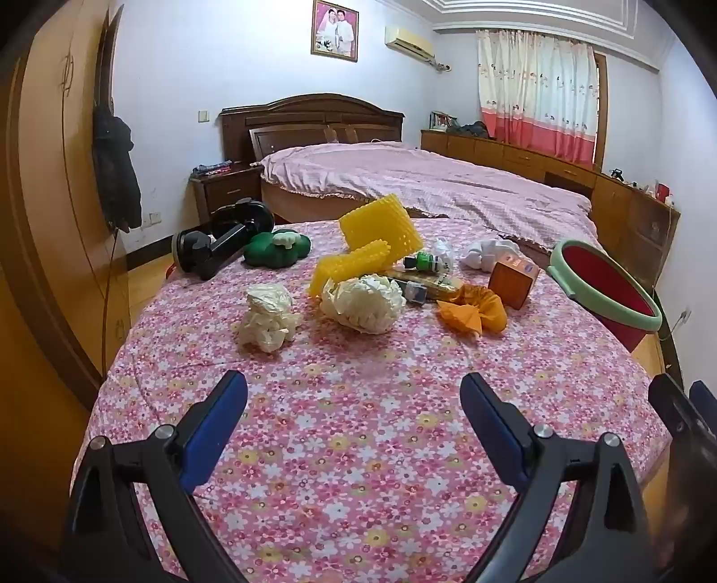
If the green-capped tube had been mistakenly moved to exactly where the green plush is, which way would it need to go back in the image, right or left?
right

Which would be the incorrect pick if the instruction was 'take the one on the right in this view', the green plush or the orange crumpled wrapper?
the green plush

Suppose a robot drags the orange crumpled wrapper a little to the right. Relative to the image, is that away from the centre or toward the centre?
away from the centre

